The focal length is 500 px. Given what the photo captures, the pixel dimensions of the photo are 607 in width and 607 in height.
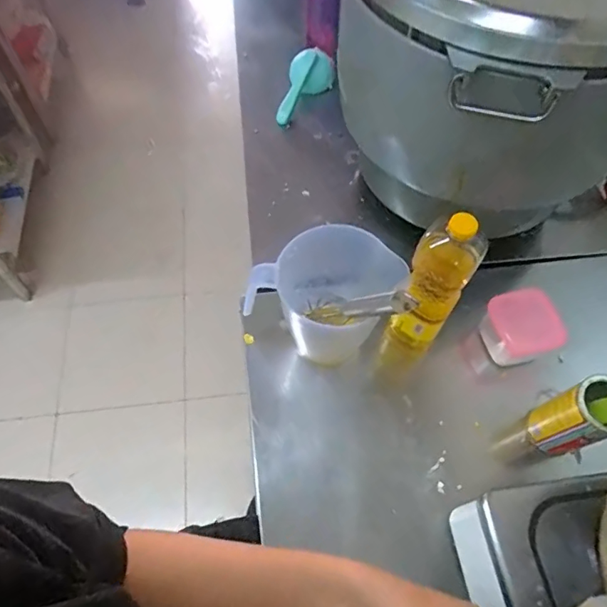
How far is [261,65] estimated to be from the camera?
44.32 inches

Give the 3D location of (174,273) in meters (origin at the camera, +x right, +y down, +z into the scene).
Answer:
(-0.483, -0.114, 1.873)

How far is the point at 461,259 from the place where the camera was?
1.997 feet

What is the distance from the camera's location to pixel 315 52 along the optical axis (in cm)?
108.3

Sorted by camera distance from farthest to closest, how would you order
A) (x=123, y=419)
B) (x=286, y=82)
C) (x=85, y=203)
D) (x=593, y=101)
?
(x=85, y=203), (x=123, y=419), (x=286, y=82), (x=593, y=101)

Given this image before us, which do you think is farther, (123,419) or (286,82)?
(123,419)

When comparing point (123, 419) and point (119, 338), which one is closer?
point (123, 419)

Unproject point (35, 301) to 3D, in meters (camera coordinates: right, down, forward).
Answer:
(-0.950, -0.009, 1.766)

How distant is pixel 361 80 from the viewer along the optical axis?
76.8cm

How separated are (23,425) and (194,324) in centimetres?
63.3

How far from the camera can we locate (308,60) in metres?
1.080

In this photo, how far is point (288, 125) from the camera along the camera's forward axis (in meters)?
1.066

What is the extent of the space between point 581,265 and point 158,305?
1408 millimetres

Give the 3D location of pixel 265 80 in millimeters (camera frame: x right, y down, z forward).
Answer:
(-85, -496, 1108)

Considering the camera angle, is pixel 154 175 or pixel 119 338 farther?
pixel 154 175

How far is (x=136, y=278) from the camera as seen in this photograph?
1860 mm

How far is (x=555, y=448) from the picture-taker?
0.673 m

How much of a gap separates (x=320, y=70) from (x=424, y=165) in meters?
0.426

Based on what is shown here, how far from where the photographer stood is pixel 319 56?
1.076 meters

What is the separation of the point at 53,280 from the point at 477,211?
5.139 feet

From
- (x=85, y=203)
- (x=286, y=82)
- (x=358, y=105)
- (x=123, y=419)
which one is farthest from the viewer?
(x=85, y=203)

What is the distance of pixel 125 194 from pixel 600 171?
1.893 meters

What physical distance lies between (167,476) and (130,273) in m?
0.821
